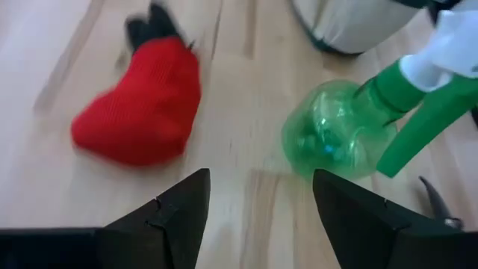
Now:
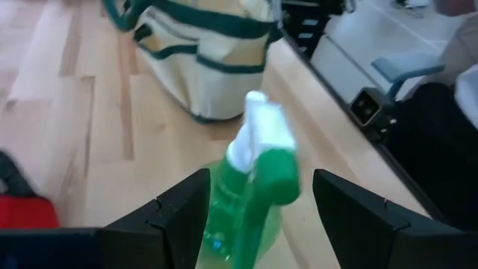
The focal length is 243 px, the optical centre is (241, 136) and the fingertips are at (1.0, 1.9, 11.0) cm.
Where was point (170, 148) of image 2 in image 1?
[286, 61]
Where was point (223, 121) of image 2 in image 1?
[340, 54]
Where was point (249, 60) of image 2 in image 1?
out of view
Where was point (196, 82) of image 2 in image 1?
[339, 1]
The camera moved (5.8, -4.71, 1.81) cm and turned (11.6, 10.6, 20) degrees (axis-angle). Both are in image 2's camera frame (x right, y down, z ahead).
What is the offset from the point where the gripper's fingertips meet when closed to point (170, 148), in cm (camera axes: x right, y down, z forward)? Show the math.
In image 1: (286, 61)
Lens distortion: small
Without the rotation = (286, 61) rotated by (-11.6, -10.6, -20) degrees = (222, 109)
Disparity in x = 222 - 170 = 52 px
Pixels from centre = 222 - 241 = -19 px
Depth = (focal length · move right - pixels from centre · move ahead) / disparity = (243 · 5.8 - (-19) · 1.81) / 52 = (1409.4 - (-34.39)) / 52 = 1443.79 / 52 = 27.8 cm
Right of the camera = (x - centre x) · depth / focal length = (170 - 241) · 27.8 / 243 = -8.1 cm
Down from the camera = (y - centre y) · depth / focal length = (148 - 136) · 27.8 / 243 = 1.4 cm
From the fingertips = (right, down, depth) - fingertips = (-8.1, 1.4, 27.8) - (1.0, 1.9, 11.0) = (-9.1, -0.5, 16.8) cm
Would closing now pinch that exact spot? no
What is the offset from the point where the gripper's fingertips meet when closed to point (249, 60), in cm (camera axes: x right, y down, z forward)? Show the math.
In image 1: out of view, so can't triangulate
Depth ≈ 23.4 cm
Right of the camera = (x - centre x) · depth / focal length = (249 - 241) · 23.4 / 243 = 0.8 cm
Down from the camera = (y - centre y) · depth / focal length = (60 - 136) · 23.4 / 243 = -7.3 cm
From the fingertips = (right, down, depth) - fingertips = (0.8, -7.3, 23.4) - (1.0, 1.9, 11.0) = (-0.2, -9.2, 12.4) cm
Would closing now pinch that exact spot? no
